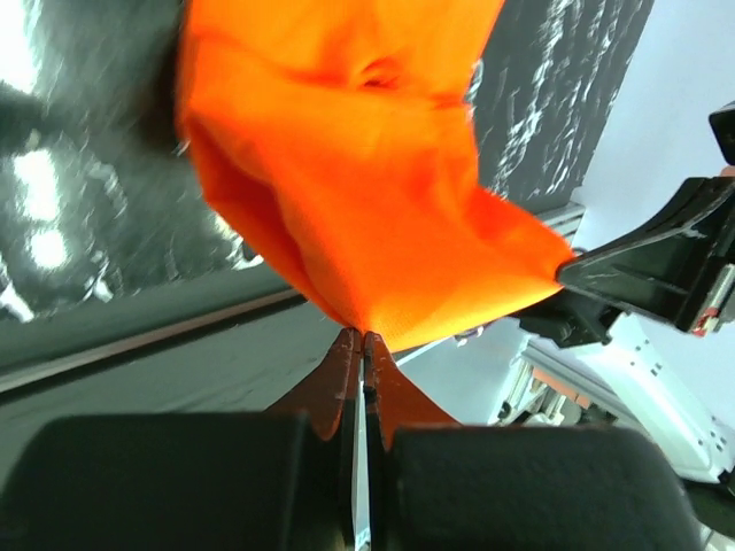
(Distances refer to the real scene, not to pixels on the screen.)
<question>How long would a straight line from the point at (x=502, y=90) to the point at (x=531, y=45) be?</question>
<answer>About 5.0 centimetres, straight-line.</answer>
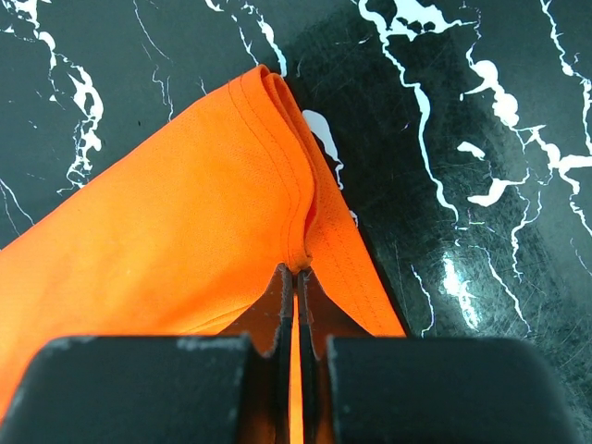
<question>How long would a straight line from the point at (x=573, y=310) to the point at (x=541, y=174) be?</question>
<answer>About 6.4 centimetres, straight-line.</answer>
